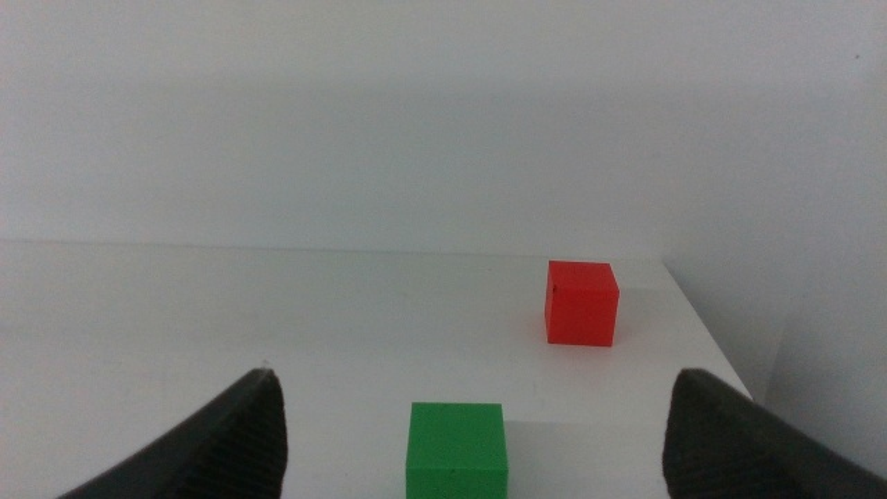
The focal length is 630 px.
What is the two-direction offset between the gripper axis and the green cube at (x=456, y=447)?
0.0 in left / 5.2 in down

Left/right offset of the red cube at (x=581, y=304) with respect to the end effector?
3.8 in right

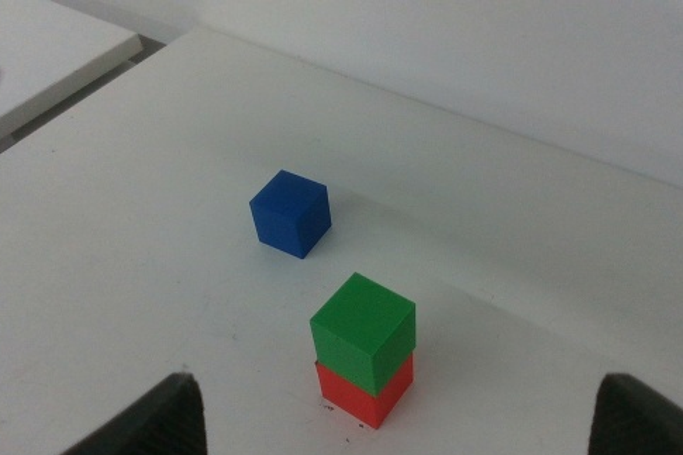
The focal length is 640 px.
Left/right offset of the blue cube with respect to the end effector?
2.7 in left

